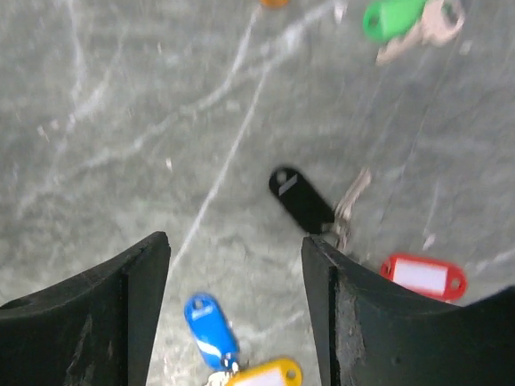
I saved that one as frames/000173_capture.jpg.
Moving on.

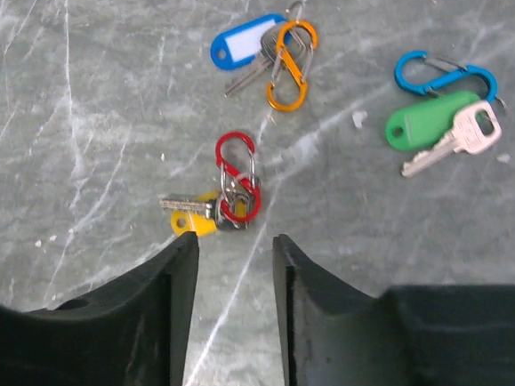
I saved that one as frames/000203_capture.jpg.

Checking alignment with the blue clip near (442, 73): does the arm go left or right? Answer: right
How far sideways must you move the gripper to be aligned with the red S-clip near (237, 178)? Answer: left 0.003 m
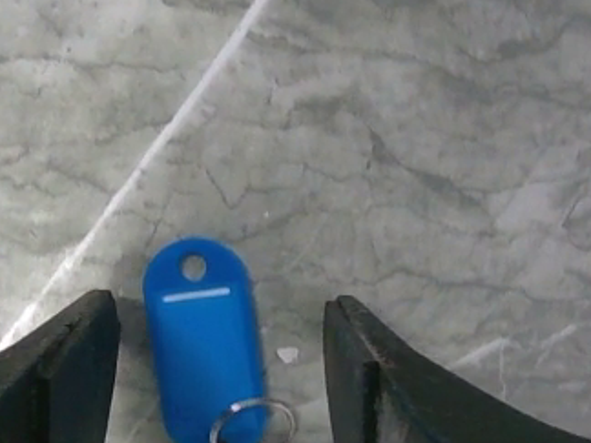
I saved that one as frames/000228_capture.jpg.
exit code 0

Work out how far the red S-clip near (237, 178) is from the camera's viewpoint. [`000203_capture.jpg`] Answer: ~0.194 m
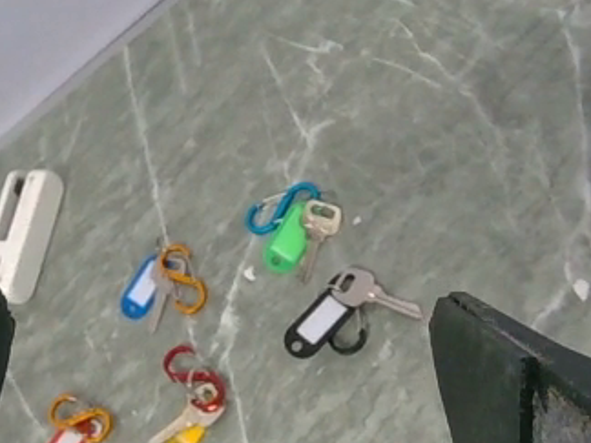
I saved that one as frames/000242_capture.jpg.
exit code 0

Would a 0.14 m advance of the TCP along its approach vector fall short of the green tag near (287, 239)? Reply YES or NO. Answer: YES
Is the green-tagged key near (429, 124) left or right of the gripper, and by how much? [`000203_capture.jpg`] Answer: right 0.097 m
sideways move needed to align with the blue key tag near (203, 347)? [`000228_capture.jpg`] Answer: left 0.006 m
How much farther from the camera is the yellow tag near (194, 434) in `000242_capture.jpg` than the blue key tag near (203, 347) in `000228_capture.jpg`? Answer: 0.282 m
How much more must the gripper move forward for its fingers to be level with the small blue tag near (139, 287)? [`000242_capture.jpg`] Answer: ~0.195 m
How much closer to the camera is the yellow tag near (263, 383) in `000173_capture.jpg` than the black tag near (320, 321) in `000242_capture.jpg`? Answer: 0.205 m
